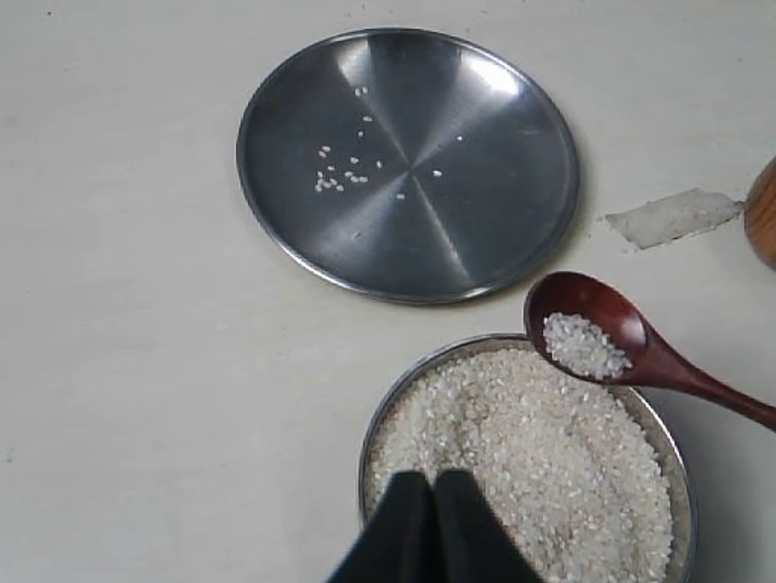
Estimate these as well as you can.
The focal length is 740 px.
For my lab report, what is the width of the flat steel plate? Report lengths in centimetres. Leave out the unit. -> 20.3
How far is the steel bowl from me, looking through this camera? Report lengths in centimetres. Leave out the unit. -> 30.5
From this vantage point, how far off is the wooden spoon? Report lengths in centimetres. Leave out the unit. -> 32.4
